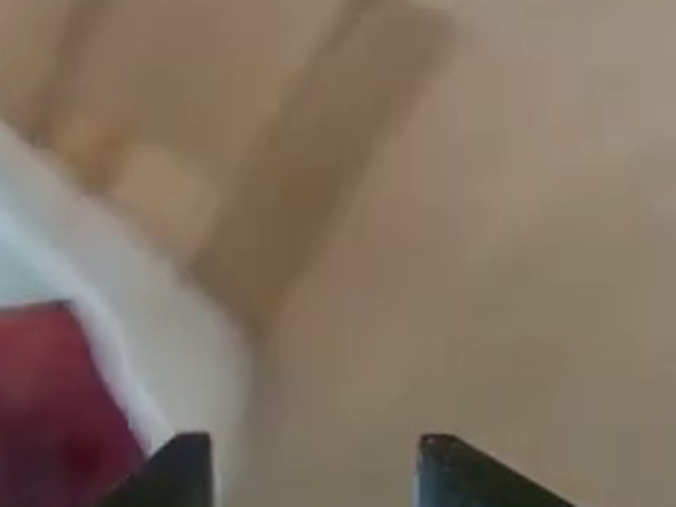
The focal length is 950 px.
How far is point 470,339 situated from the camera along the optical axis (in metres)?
0.199

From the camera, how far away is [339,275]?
0.201 metres

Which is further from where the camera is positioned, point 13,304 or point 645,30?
point 13,304

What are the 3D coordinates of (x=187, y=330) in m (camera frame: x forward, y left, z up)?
(0.196, 0.032, -0.016)

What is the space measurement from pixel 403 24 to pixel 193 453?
119 mm

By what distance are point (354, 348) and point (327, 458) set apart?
2.6 cm

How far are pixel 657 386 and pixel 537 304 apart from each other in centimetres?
2.8

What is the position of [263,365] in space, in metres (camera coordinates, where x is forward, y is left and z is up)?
(0.206, 0.017, -0.025)

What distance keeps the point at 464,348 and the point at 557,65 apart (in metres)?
0.059

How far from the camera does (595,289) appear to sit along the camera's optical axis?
0.637 feet

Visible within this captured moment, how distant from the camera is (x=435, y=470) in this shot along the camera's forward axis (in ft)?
0.318

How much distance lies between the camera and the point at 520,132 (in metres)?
0.193

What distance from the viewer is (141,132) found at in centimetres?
20.3

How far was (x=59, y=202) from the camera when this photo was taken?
0.200 meters

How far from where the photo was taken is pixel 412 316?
200 millimetres

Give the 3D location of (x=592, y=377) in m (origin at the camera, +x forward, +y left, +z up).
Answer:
(0.196, -0.051, -0.025)

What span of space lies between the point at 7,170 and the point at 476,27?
101 millimetres

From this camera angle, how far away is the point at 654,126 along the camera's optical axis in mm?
189

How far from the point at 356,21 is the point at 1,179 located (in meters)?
0.081
